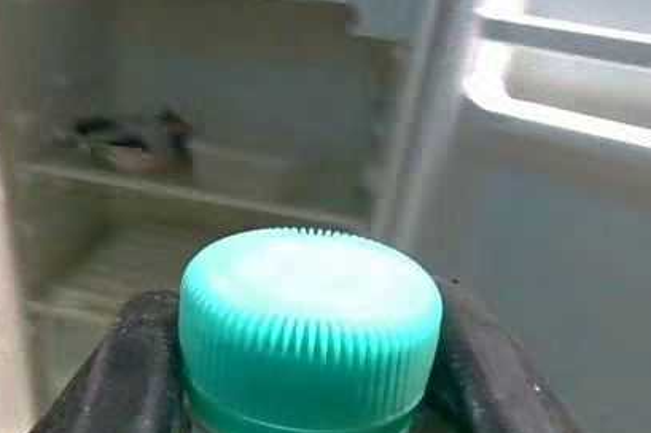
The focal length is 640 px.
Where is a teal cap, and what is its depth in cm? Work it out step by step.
Location: (309, 327)
Endpoints: (181, 339), (433, 356)
Span in pixels = √((433 − 181)² + (356 − 339)²) = 253 px
Physical span ≈ 2.8 cm
Distance = focal length × physical span ÷ span in pixels = 640 × 2.8 ÷ 253 = 7.1 cm
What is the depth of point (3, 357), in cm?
77.5
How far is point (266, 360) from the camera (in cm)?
6.6
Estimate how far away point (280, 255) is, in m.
0.079
